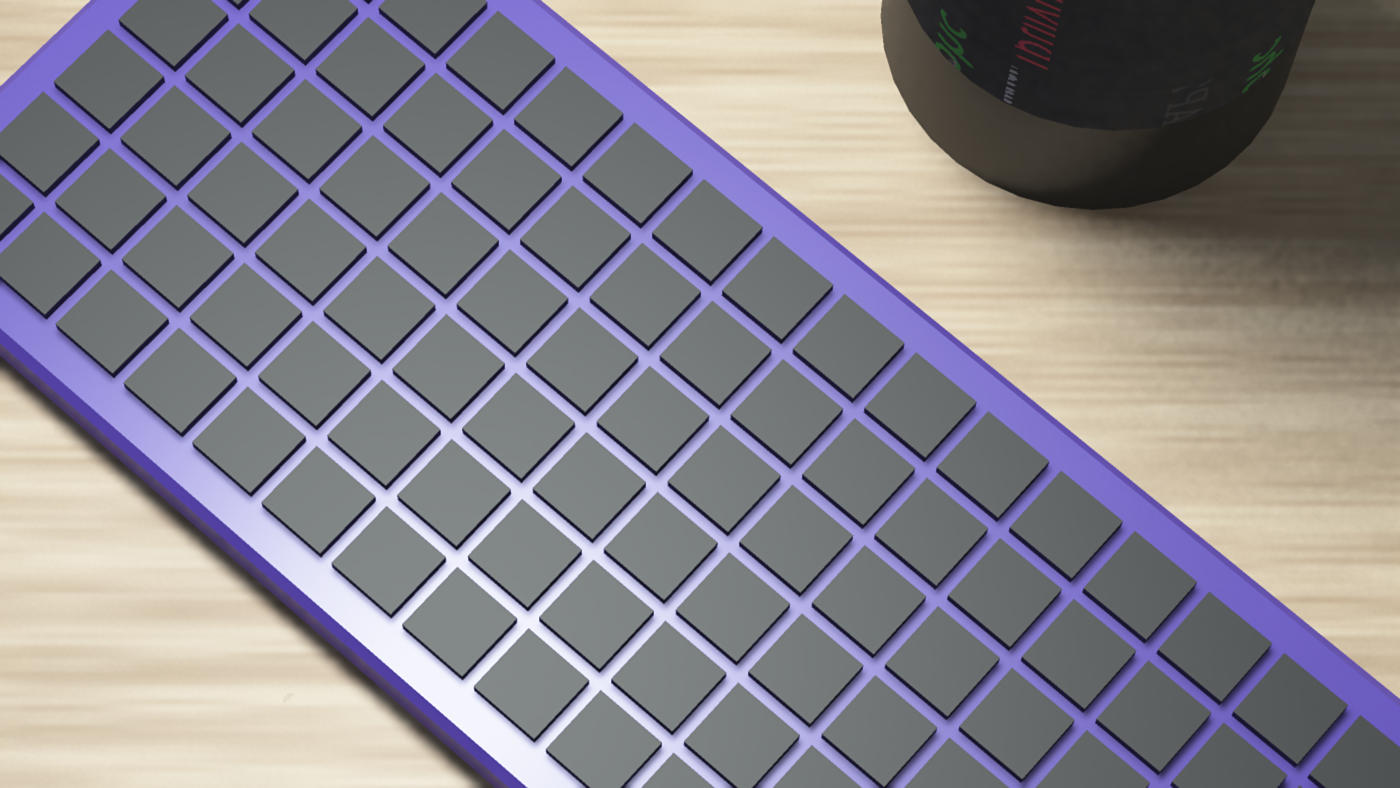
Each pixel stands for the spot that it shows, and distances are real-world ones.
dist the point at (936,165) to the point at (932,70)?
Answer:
3.0 cm
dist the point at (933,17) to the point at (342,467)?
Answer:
14.8 cm
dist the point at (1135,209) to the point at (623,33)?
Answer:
11.4 cm
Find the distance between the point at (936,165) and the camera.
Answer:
87.3 cm
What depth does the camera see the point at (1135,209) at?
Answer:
87.0 cm
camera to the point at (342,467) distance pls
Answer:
83.2 cm
